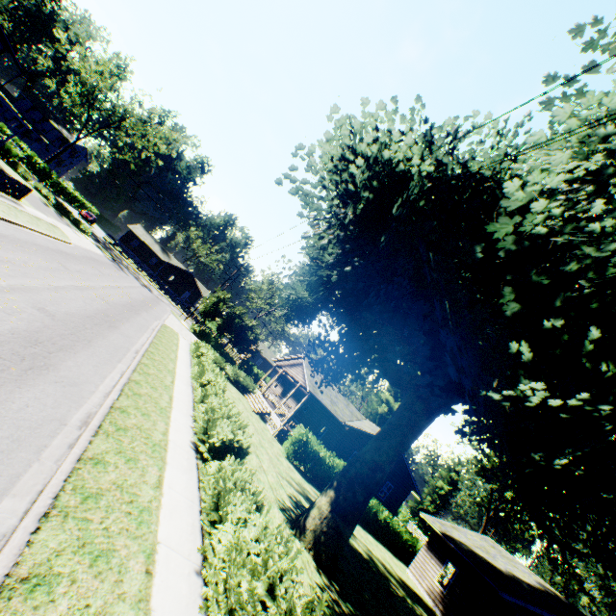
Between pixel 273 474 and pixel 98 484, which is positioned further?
pixel 273 474

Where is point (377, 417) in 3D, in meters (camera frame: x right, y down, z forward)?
(9.69, 15.16, 42.75)

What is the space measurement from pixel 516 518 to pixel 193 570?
9.98 m

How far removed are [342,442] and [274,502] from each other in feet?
50.2

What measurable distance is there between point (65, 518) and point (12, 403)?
2.62m

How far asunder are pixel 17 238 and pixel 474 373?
19573 mm

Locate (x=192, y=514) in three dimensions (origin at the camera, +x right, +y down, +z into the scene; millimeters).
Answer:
(-2658, 4771, 7117)

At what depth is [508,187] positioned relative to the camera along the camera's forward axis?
21.4ft

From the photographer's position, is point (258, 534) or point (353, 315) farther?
point (353, 315)

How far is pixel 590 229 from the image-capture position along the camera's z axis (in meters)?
5.64

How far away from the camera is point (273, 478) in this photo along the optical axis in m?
14.9

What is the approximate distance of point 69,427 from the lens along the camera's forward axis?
6434 millimetres

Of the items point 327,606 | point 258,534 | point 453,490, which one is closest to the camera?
point 258,534

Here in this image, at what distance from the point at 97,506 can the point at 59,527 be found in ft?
2.81

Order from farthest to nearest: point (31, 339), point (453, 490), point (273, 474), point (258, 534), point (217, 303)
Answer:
1. point (453, 490)
2. point (217, 303)
3. point (273, 474)
4. point (31, 339)
5. point (258, 534)

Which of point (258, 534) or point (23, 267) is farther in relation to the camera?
point (23, 267)

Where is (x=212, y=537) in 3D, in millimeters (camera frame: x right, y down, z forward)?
(-2009, 4815, 6461)

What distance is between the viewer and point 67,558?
4.08m

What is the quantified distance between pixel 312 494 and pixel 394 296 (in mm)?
15653

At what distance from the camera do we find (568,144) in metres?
6.48

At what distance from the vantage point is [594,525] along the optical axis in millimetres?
8938

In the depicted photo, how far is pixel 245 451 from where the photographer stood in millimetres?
10953

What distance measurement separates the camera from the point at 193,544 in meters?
6.29
